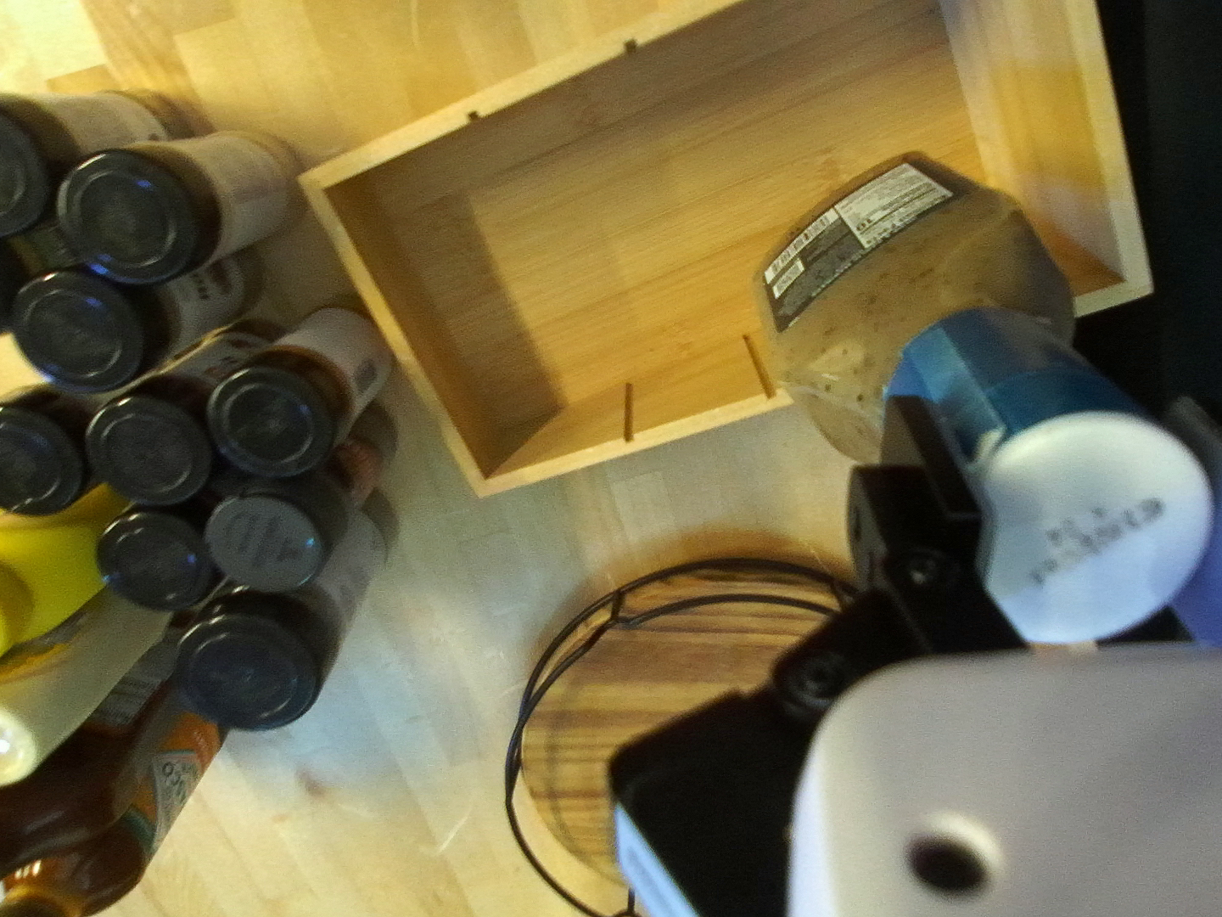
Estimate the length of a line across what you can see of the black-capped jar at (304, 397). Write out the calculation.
Real size ≈ 4.2 cm
Edges: (265, 350), (340, 440)
Size in the image = √((340 − 265)² + (440 − 350)²) = 117 px
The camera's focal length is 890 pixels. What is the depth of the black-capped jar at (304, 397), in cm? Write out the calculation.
Depth = focal length × real size / size in the image = 890 × 4.2 / 117 = 31.9 cm
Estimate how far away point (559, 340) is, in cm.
42.1
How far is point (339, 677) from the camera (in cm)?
49.3
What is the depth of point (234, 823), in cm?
52.6
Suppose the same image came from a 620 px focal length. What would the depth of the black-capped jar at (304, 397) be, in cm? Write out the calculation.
Depth = focal length × real size / size in the image = 620 × 4.2 / 117 = 22.3 cm
